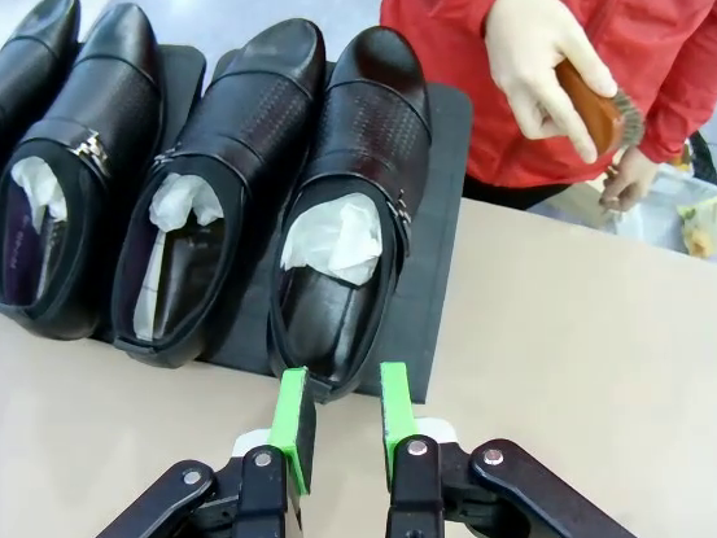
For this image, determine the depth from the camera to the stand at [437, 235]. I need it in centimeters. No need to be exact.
35
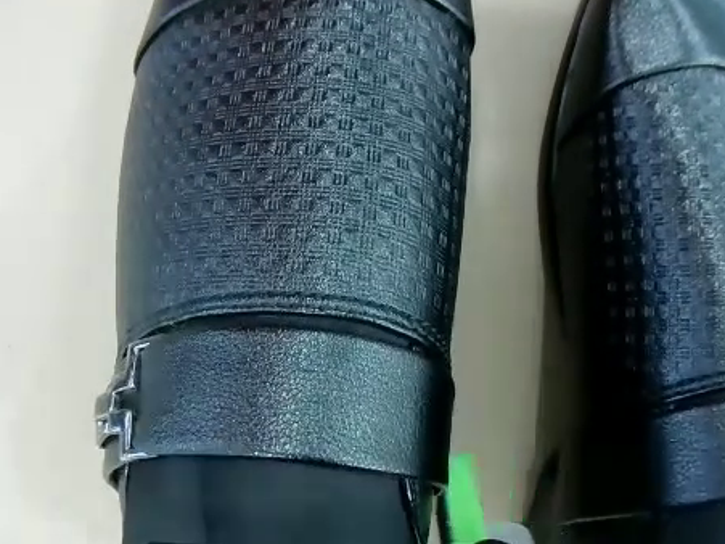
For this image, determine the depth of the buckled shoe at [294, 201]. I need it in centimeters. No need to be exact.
10
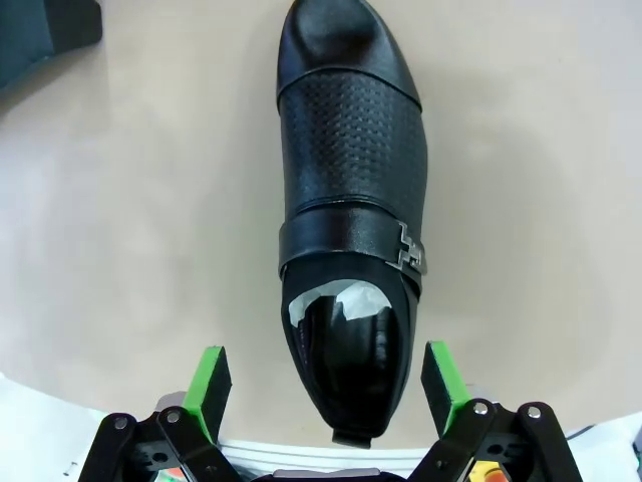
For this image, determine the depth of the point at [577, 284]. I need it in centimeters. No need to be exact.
23
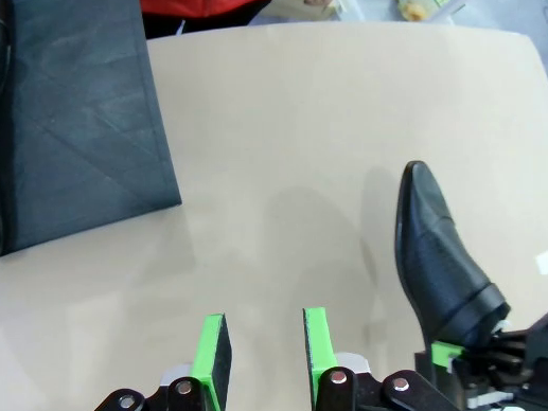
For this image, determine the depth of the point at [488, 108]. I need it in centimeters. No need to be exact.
54
